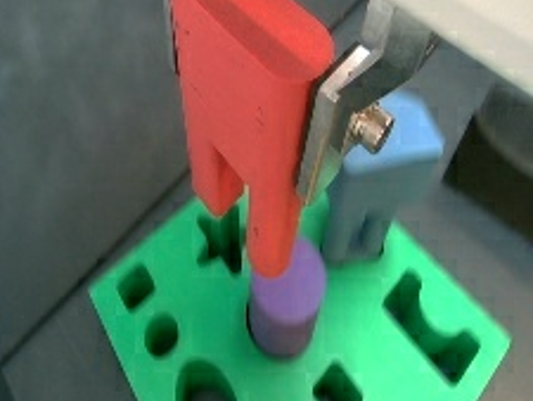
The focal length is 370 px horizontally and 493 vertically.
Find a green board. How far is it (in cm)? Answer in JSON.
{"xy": [399, 357], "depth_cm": 26.5}
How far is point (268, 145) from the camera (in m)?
0.126
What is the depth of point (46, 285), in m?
0.342
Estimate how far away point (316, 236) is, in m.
0.318
